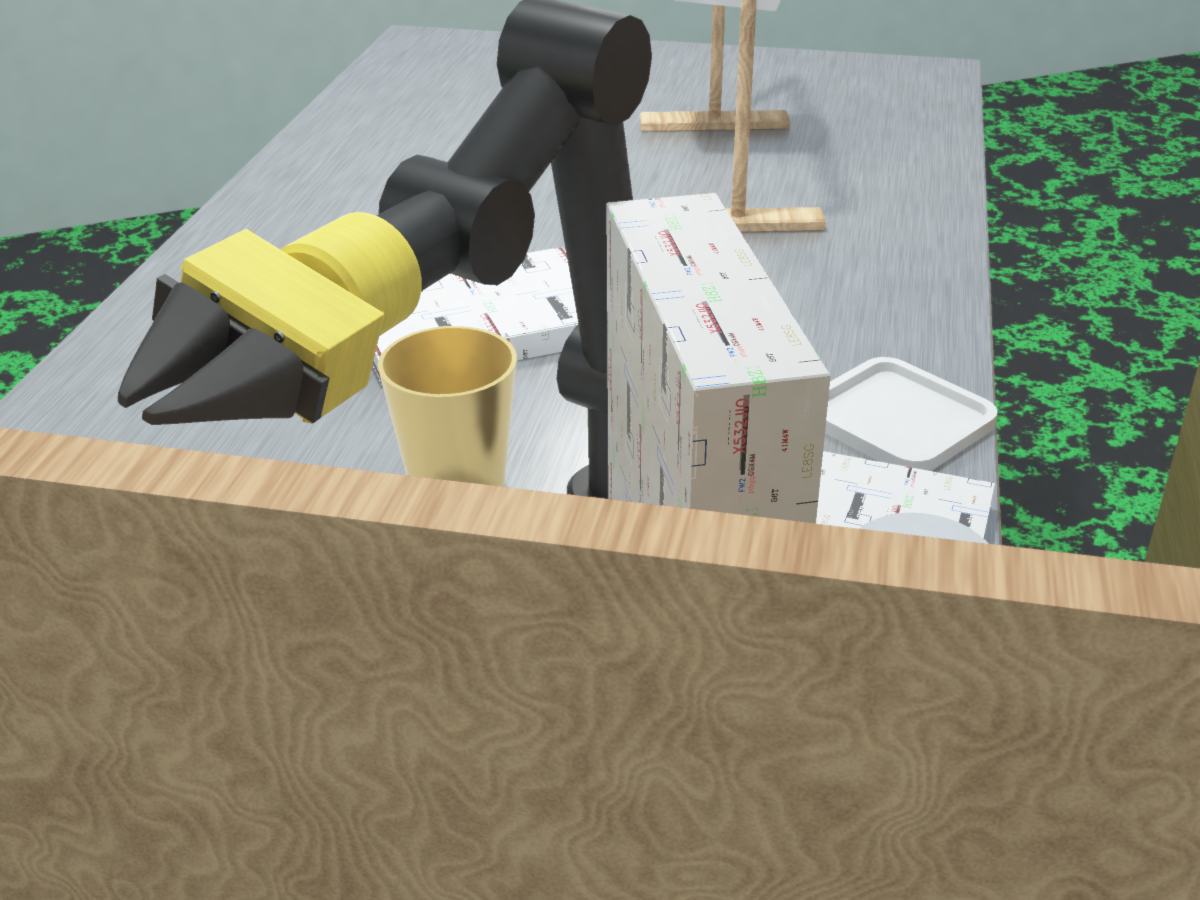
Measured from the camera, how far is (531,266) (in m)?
1.196

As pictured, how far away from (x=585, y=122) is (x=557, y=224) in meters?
0.601

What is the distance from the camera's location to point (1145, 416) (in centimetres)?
255.1

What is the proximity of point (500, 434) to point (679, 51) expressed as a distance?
951mm

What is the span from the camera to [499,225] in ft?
2.293

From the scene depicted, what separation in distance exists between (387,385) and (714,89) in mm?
739

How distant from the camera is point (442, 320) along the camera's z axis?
1.120 meters

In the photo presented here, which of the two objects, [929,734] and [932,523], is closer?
[929,734]

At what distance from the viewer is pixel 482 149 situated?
698 mm

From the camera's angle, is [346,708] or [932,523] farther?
[932,523]

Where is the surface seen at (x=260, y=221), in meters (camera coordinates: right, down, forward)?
(-0.322, -0.217, 1.328)

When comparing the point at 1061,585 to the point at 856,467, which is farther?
the point at 856,467

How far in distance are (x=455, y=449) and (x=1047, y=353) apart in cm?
209.0

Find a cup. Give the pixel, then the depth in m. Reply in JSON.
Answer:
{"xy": [455, 420], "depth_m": 0.881}

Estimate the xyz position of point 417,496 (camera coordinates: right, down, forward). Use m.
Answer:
(-0.045, 0.012, 0.349)

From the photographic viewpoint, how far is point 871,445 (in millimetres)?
992

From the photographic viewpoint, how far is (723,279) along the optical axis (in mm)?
627

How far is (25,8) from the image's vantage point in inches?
116.86
